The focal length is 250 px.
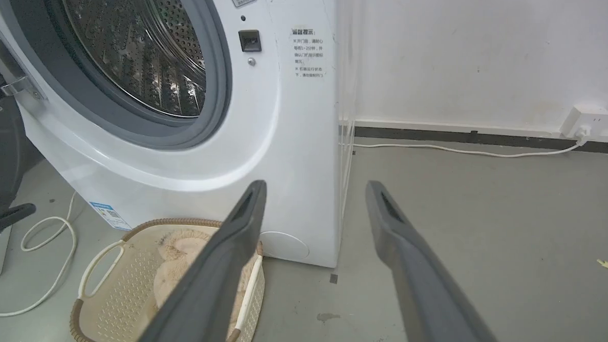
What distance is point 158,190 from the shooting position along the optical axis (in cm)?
48.7

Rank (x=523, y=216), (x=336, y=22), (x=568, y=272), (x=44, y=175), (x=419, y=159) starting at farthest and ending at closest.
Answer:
1. (x=44, y=175)
2. (x=419, y=159)
3. (x=523, y=216)
4. (x=568, y=272)
5. (x=336, y=22)

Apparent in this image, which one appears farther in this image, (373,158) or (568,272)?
(373,158)

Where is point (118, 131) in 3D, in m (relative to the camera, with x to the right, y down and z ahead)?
(-0.320, -0.068, 0.430)

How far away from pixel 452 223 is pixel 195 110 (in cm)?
66.0

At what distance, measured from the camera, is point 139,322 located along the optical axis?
50.4cm

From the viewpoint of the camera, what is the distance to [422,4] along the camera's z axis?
623mm

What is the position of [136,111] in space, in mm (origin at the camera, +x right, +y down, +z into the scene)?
(-320, -114, 476)

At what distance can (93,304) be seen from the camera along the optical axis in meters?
0.424

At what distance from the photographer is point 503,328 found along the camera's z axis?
0.448m

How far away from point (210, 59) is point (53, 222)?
85.7cm

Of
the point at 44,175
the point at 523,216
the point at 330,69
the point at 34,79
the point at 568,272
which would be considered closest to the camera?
the point at 330,69

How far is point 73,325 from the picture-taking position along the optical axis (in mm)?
369

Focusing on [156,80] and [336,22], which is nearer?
[336,22]

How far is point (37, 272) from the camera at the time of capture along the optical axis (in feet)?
2.067

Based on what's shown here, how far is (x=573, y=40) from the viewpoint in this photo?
1.938 ft

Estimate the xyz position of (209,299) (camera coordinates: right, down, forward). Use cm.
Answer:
(-2.3, 3.2, 6.1)

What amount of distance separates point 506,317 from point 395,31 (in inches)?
28.40

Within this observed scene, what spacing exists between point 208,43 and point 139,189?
36.1 centimetres

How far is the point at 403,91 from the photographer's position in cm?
78.2

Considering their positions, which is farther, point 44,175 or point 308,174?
point 44,175

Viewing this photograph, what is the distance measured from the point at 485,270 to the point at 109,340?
2.465 ft

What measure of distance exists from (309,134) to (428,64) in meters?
0.596
